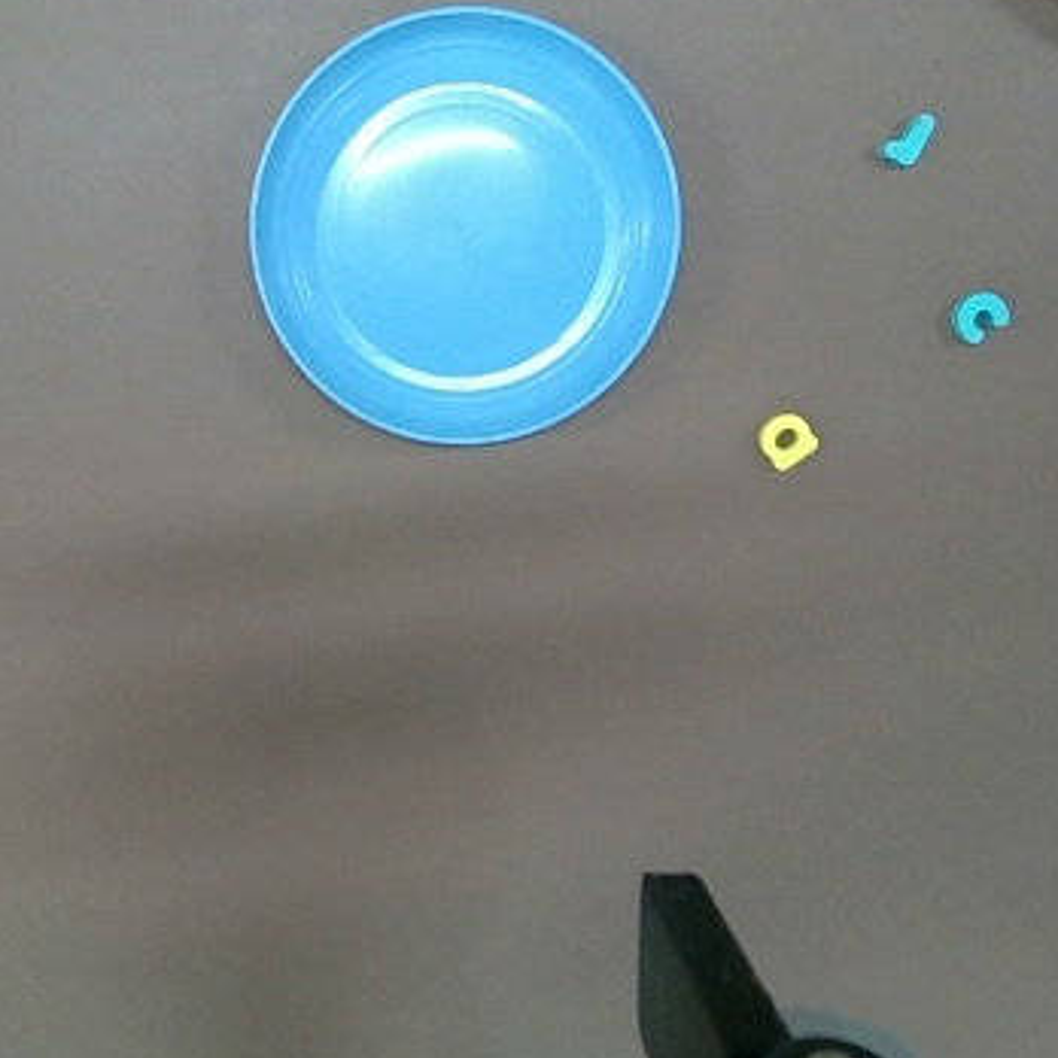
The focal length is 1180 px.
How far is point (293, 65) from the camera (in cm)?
54.6
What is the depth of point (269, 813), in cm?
61.0
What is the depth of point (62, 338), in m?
0.566
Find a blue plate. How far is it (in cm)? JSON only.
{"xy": [466, 229], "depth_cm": 55.4}
